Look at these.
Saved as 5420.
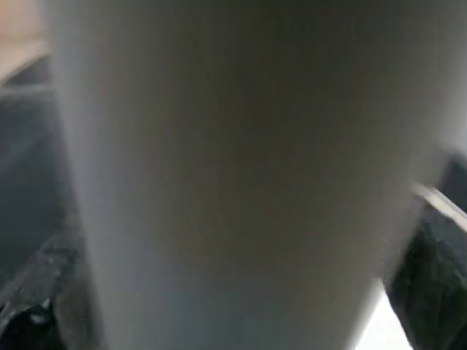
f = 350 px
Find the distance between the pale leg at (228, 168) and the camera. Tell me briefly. It's roughly 0.046 meters from the lens.
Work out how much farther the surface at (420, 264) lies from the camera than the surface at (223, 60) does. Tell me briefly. Depth difference is 0.033 meters.
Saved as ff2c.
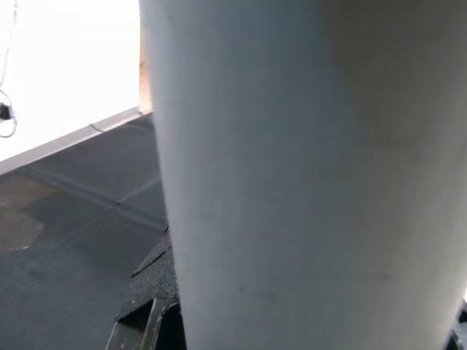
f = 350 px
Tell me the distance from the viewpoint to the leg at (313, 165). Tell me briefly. It's about 0.039 meters away.
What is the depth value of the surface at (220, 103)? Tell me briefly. 0.039 meters from the camera.
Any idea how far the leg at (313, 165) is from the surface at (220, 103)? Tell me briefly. The distance is about 0.013 meters.
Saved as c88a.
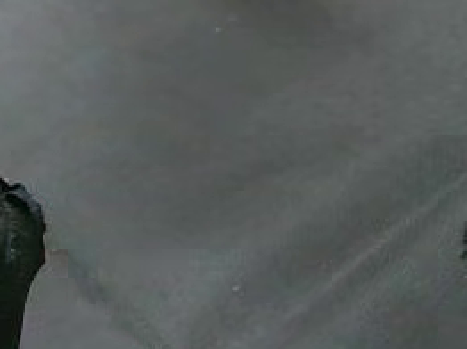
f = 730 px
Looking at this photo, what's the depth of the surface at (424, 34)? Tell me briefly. About 0.243 meters from the camera.
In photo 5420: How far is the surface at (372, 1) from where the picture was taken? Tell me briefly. Maybe 0.037 meters.
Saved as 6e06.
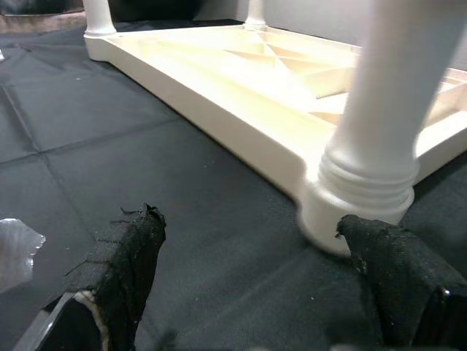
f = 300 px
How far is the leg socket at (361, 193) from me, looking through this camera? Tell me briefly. About 0.138 meters from the camera.
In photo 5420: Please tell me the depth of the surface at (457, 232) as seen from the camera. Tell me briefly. Somewhere near 0.070 meters.
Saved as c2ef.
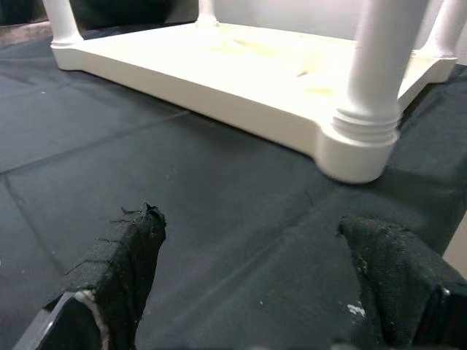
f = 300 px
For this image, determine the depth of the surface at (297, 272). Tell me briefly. About 0.153 meters from the camera.
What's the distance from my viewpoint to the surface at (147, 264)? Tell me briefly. I'd estimate 0.089 meters.
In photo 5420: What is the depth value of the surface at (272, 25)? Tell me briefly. Somewhere near 0.037 meters.
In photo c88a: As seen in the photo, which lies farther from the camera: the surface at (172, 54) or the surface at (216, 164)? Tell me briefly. The surface at (172, 54) lies farther out.
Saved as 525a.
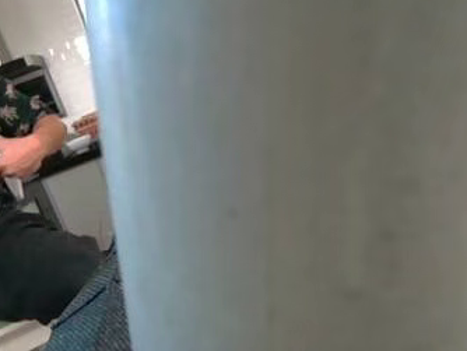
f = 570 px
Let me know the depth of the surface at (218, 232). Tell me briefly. Looks like 0.051 meters.
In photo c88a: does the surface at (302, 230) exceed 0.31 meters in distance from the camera No
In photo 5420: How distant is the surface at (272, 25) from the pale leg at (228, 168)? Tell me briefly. approx 0.018 meters
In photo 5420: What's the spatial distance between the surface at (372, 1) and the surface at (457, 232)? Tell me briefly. Somewhere around 0.052 meters.
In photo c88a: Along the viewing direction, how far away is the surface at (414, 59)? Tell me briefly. Estimated at 0.232 meters.
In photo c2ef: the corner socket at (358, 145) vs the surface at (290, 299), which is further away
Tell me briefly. The corner socket at (358, 145) is the more distant one.
